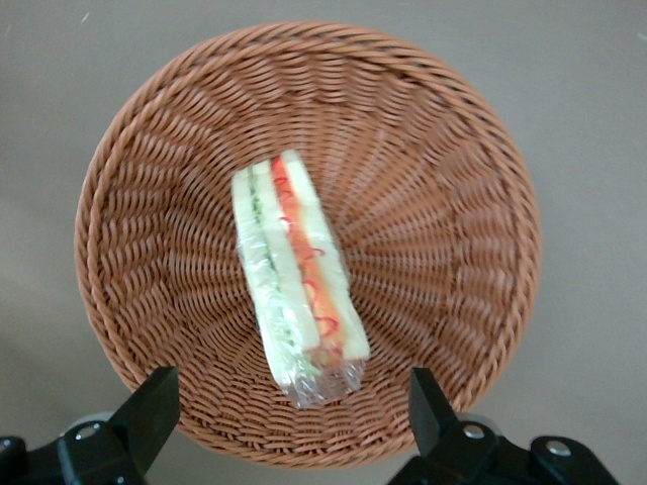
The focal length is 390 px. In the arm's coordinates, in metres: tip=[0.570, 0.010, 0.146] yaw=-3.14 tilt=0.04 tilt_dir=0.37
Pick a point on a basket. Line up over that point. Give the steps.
Basket: at (445, 182)
Going straight down, the gripper lands at: (305, 333)
Offset right in the picture ≈ 0.092 m
Offset up in the picture ≈ 0.076 m
Picture right, in the arm's axes = (cos(yaw), sin(yaw)) = (cos(-3.14), sin(-3.14)) = (-1.000, -0.002)
Picture up, in the arm's axes = (-sin(yaw), cos(yaw)) = (0.002, -1.000)
Move = offset right · picture right + offset up · picture up = 0.092 · (-1.000, -0.002) + 0.076 · (0.002, -1.000) = (-0.092, -0.076) m
Target = tip + move = (0.570, 0.010) + (-0.092, -0.076) = (0.478, -0.066) m
Length of the move = √((-0.092)² + (-0.076)²) = 0.119 m
Lined up to begin with (within 0.02 m)? 0.119 ≥ 0.02, so no
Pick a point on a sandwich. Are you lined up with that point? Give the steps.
Sandwich: at (297, 272)
Going straight down, the gripper lands at: (305, 333)
Offset right in the picture ≈ -0.005 m
Offset up in the picture ≈ 0.029 m
Picture right, in the arm's axes = (cos(yaw), sin(yaw)) = (cos(-3.14), sin(-3.14)) = (-1.000, -0.002)
Picture up, in the arm's axes = (-sin(yaw), cos(yaw)) = (0.002, -1.000)
Move = offset right · picture right + offset up · picture up = -0.005 · (-1.000, -0.002) + 0.029 · (0.002, -1.000) = (0.005, -0.029) m
Target = tip + move = (0.570, 0.010) + (0.005, -0.029) = (0.575, -0.019) m
Length of the move = √(0.005² + (-0.029)²) = 0.029 m
Lined up (within 0.02 m)? 0.029 ≥ 0.02, so no
